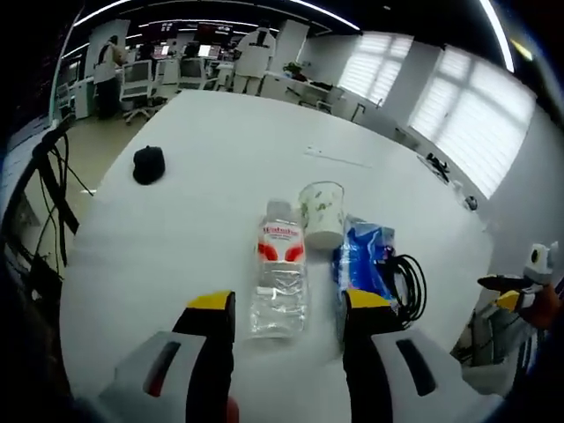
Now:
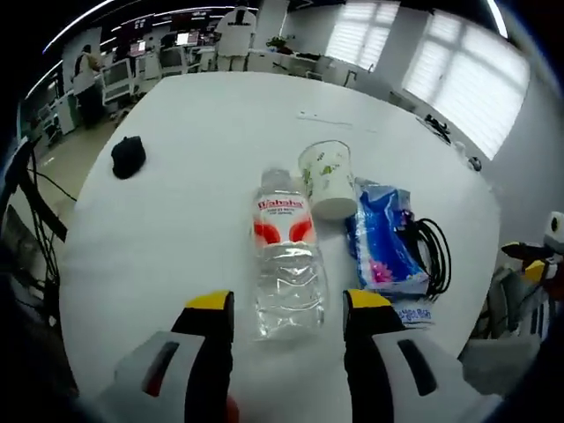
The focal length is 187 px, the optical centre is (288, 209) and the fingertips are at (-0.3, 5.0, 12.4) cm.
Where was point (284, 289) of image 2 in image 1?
[276, 298]
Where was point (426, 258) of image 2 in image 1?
[401, 289]
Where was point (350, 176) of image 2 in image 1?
[340, 214]
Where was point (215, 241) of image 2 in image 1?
[222, 252]
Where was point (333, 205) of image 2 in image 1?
[323, 237]
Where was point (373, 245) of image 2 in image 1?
[353, 273]
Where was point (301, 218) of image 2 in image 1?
[296, 244]
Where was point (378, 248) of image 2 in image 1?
[357, 277]
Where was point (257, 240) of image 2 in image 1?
[259, 256]
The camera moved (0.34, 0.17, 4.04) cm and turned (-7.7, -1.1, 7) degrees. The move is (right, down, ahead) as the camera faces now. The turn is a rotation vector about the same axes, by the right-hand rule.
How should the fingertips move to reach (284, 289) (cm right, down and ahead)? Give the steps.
Same point in image 1: (276, 298)
Lens distortion: too large to triangulate
Depth: about 11.9 cm
Right of the camera: about -0.3 cm
Down from the camera: about 5.4 cm
Offset = (right, down, depth) - fingertips = (-0.3, 5.4, 11.9) - (-0.3, 5.0, 12.4) = (0.0, 0.4, -0.5) cm
Is that point where the fingertips would close? yes
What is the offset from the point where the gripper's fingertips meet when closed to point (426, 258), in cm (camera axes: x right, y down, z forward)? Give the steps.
Same point in image 1: (401, 289)
Lens distortion: too large to triangulate
Depth: about 20.8 cm
Right of the camera: about 19.8 cm
Down from the camera: about 7.0 cm
Offset = (right, down, depth) - fingertips = (19.8, 7.0, 20.8) - (-0.3, 5.0, 12.4) = (20.1, 2.0, 8.4) cm
Is that point where the fingertips would close? no
